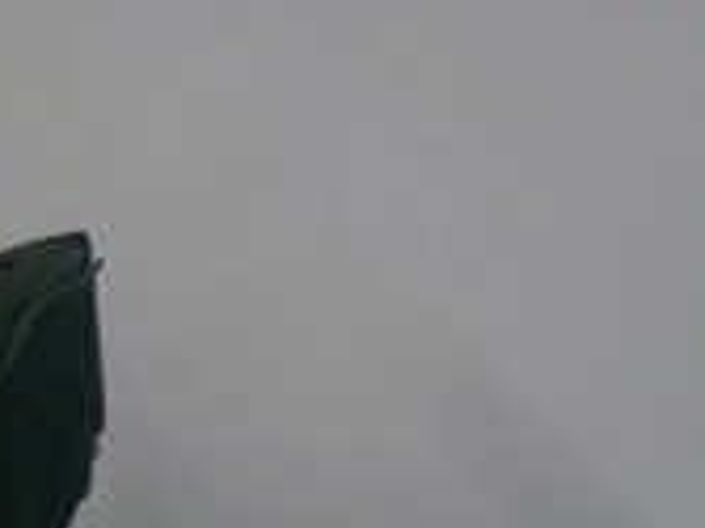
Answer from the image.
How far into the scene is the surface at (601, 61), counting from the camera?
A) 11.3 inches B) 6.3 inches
A)
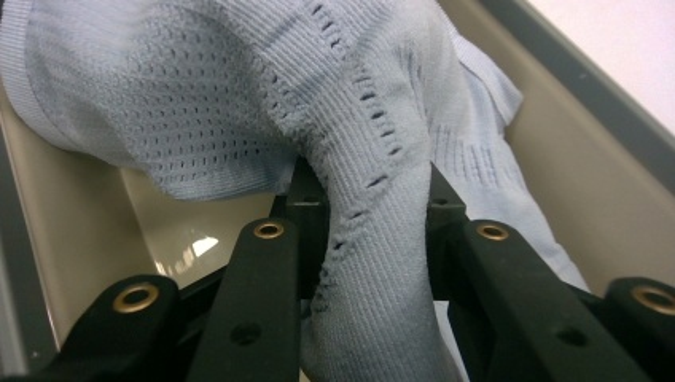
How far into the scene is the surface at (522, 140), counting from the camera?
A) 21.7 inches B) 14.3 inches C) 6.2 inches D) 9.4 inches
C)
